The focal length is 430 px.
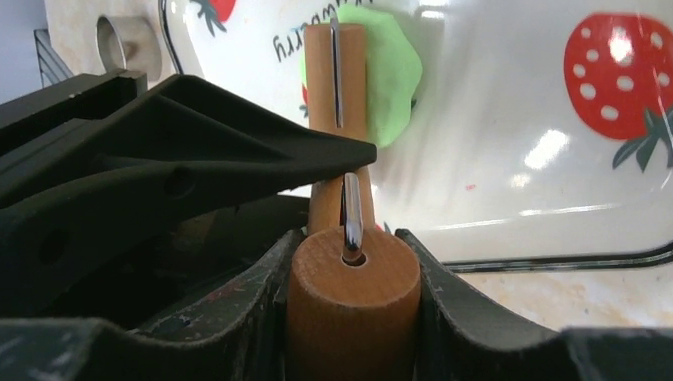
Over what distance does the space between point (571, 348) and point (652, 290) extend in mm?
187

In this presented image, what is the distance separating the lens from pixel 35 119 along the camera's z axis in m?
0.11

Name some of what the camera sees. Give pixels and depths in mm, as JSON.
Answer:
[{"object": "dough", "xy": [390, 71], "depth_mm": 226}, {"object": "rolling pin", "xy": [336, 76], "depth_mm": 206}]

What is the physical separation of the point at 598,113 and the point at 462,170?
0.07 metres

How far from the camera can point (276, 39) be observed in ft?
0.99

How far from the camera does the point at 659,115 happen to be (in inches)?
6.12

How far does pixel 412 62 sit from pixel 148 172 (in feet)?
0.51

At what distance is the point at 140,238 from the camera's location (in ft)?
0.36

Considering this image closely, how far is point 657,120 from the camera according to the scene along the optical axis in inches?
6.16

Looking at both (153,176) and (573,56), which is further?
(573,56)

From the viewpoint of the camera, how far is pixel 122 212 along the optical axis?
103 millimetres

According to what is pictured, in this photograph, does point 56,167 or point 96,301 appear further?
point 96,301

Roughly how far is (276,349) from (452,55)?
16.9 cm

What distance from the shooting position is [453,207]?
0.779 feet

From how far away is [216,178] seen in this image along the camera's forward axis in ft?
0.40

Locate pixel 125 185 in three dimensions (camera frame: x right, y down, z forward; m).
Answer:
(-0.048, -0.001, 0.101)

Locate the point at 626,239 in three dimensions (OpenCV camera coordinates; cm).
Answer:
(12.5, 2.1, 17.8)

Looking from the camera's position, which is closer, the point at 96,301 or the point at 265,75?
the point at 96,301
